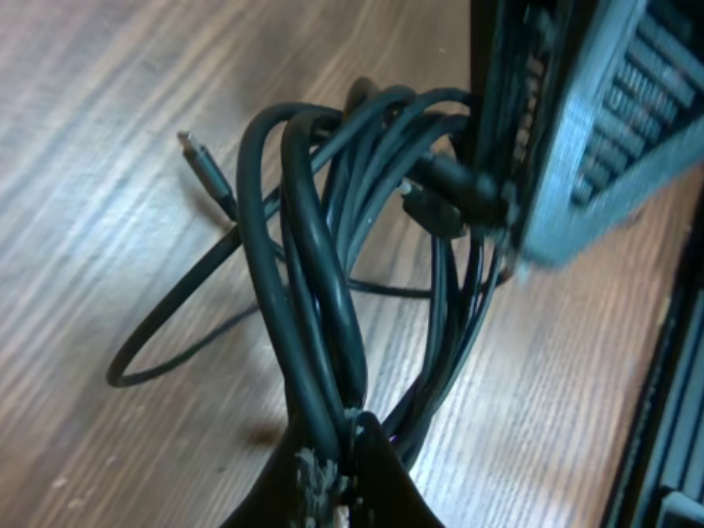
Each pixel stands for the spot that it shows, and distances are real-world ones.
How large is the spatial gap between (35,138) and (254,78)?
100 millimetres

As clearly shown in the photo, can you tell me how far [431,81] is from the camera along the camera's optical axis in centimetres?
27.4

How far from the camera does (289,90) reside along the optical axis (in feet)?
0.79

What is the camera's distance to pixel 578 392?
0.29 m

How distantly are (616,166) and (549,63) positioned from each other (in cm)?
2.8

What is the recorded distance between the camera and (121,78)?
0.692ft

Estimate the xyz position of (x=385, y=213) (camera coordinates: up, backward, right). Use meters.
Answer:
(0.027, -0.255, 0.017)

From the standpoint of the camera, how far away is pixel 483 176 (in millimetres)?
123

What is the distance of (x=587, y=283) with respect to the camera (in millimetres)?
304

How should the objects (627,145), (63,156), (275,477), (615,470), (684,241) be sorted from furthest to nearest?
1. (684,241)
2. (615,470)
3. (63,156)
4. (627,145)
5. (275,477)

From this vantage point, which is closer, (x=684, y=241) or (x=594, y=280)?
(x=594, y=280)

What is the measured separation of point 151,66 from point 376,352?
17.4cm

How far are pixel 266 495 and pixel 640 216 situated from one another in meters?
0.34

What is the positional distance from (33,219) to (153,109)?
0.07m

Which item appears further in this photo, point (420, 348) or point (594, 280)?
point (594, 280)

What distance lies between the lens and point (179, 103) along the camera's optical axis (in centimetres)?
22.0

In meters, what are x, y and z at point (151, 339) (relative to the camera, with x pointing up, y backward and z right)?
(-0.033, -0.206, -0.088)

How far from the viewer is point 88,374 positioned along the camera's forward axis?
0.642 feet

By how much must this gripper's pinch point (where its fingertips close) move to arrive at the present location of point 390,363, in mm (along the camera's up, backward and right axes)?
(-17, -153, 22)

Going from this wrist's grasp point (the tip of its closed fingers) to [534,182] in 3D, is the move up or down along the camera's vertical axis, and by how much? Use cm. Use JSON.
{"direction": "up", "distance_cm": 5.2}

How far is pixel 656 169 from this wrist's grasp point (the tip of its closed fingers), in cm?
9.1

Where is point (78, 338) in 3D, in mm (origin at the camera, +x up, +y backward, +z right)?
(-31, -196, -114)

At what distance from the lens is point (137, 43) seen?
0.705 feet

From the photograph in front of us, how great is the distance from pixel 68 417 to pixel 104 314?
0.04 metres

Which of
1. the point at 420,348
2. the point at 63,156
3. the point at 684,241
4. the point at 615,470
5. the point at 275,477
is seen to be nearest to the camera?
the point at 275,477

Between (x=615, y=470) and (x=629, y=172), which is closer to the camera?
(x=629, y=172)

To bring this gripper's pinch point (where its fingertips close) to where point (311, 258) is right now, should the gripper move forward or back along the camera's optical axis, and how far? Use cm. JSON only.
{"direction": "back", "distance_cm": 1.9}
